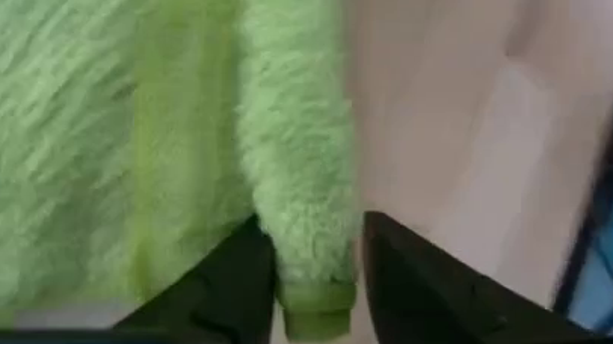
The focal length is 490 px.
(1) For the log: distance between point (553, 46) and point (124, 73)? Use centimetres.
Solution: around 16.0 centimetres
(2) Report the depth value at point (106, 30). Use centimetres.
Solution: around 9.1 centimetres
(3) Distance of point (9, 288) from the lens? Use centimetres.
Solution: around 8.9 centimetres
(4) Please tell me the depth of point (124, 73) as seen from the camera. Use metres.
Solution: around 0.095 metres
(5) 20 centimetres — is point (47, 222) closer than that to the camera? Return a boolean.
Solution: true
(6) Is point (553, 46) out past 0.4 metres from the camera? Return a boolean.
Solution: false
